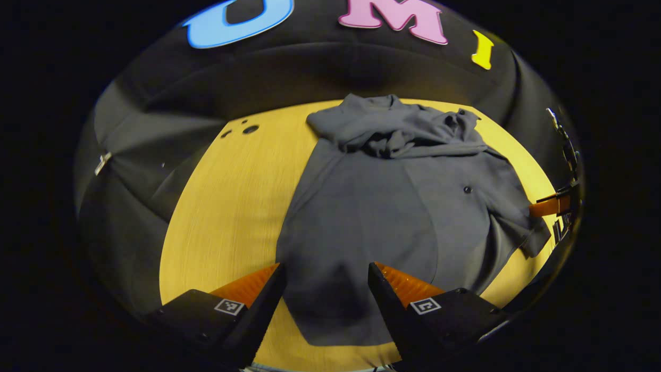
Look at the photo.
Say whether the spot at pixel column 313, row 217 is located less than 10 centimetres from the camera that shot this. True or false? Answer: false
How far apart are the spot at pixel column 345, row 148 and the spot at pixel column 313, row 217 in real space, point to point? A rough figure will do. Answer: 17 centimetres
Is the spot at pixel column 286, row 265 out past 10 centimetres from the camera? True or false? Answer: true
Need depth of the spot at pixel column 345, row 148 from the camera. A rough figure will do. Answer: 33 centimetres
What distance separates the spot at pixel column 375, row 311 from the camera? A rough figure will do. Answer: 14 centimetres
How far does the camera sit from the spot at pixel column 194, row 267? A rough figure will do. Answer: 18 centimetres
